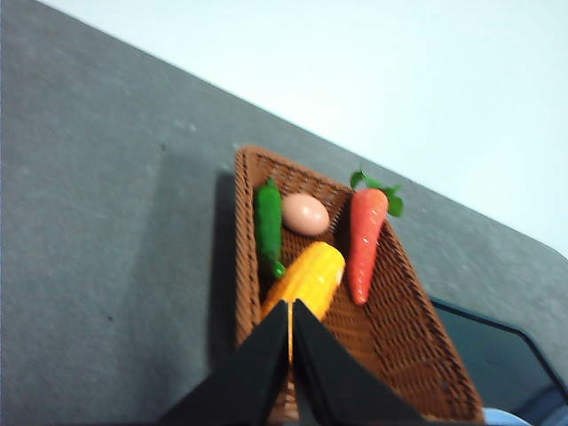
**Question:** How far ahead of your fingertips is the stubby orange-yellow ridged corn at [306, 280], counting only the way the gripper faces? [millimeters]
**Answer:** About 170 millimeters.

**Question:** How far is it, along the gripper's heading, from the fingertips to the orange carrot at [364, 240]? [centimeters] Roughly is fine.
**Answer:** 28 centimeters ahead.

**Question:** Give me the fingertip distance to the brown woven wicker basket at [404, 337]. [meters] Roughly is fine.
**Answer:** 0.27 meters in a straight line.

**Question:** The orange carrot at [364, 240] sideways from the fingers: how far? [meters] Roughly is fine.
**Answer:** Should be 0.08 meters to the right.

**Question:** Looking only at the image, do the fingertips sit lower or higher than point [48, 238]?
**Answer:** The fingertips are lower in the image.

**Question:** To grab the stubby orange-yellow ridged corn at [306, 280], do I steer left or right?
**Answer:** Right, judging by the image.

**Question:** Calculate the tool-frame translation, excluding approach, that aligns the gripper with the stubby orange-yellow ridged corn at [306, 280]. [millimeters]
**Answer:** The gripper should go 11 millimeters to the right and 87 millimeters down.

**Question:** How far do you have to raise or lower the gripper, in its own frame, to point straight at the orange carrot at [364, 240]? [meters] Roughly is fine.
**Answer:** The up/down move of the end effector in its own frame that lines it up with the orange carrot at [364, 240] is 0.10 meters down.

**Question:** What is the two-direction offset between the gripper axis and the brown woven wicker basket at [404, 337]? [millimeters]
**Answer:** To center the brown woven wicker basket at [404, 337] on the tool axis, the gripper moves 100 millimeters to the right and 158 millimeters down.

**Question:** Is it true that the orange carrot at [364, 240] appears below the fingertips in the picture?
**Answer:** No.

